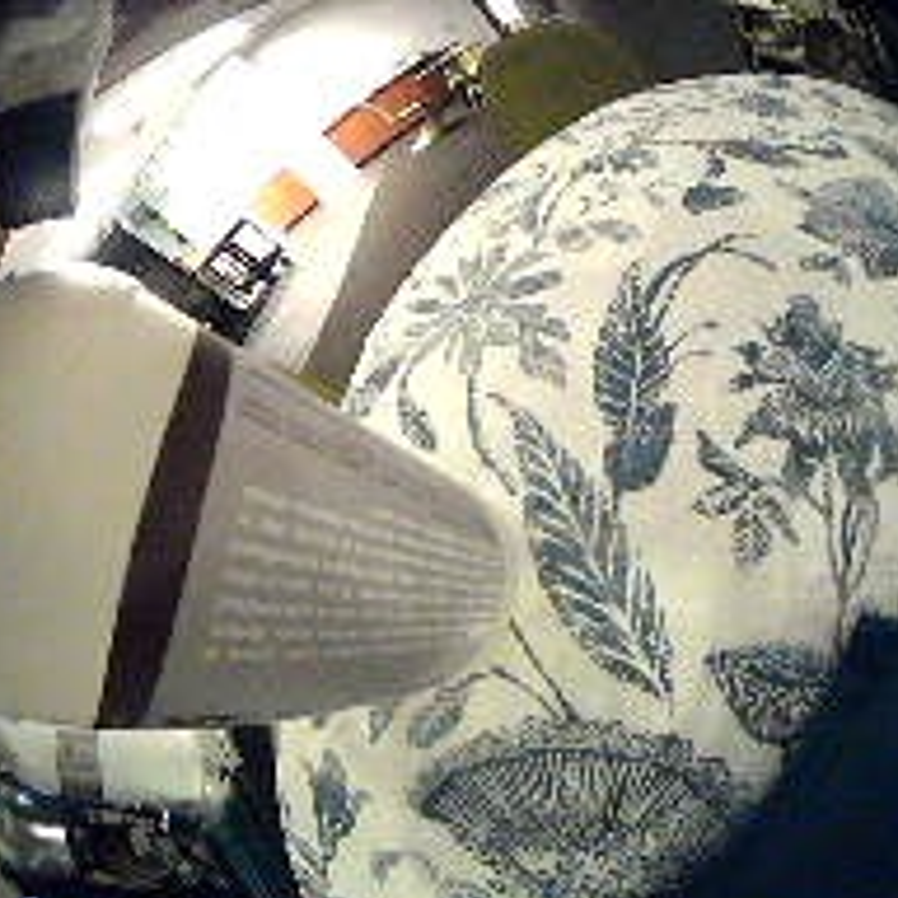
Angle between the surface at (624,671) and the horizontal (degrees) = 0°
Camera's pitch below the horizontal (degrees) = 49°
